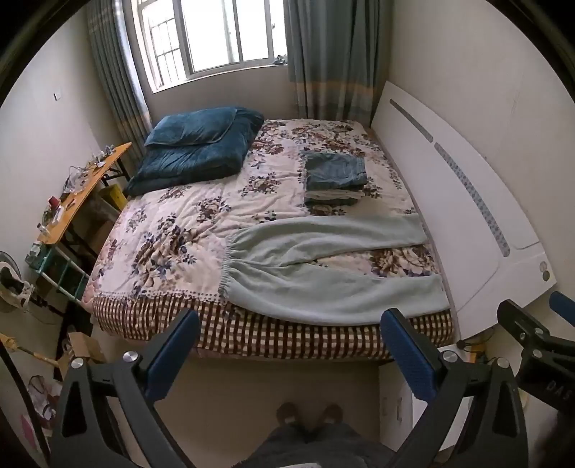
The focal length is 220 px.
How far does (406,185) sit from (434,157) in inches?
10.87

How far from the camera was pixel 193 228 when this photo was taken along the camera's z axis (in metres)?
0.88

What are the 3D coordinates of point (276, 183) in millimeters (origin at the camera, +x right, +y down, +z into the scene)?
(-62, -311, 1038)

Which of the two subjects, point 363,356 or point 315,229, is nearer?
point 363,356

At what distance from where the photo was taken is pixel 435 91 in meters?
0.70

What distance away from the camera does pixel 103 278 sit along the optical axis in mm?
734

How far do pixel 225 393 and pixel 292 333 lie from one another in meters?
0.78

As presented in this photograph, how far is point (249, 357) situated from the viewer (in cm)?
63.4

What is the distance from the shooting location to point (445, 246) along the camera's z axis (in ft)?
2.35

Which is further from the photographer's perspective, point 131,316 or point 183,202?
point 183,202

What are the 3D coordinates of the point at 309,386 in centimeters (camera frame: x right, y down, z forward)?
(11.3, 75.9, 103.0)

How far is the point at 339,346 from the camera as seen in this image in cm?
60.0

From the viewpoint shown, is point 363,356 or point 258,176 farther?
point 258,176

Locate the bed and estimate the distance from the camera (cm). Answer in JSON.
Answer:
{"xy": [179, 223], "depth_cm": 90.2}

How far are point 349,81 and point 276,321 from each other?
1.79 meters

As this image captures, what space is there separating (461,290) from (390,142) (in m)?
1.06

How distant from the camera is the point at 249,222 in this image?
2.923 feet

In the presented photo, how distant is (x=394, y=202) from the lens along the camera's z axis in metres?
0.95
